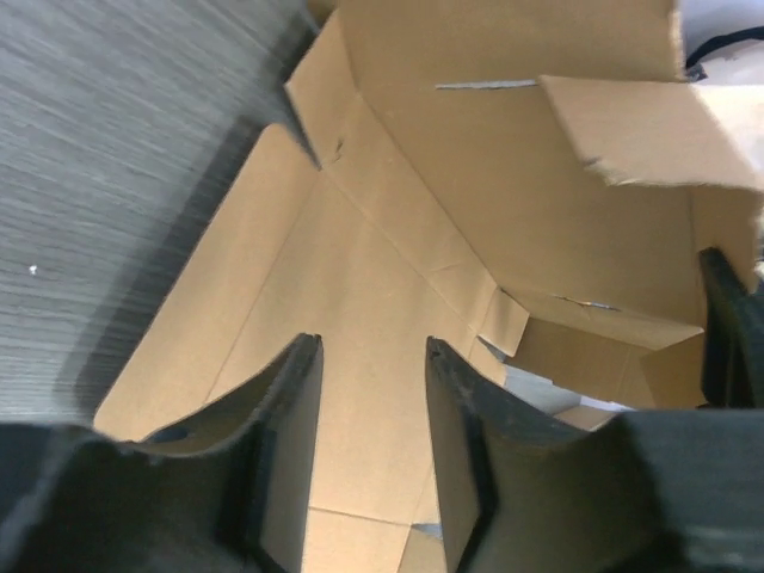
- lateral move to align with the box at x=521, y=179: 0.088 metres right.
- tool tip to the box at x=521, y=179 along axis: 0.150 metres.
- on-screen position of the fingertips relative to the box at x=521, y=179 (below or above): Below.
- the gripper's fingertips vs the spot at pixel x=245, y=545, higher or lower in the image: Higher.
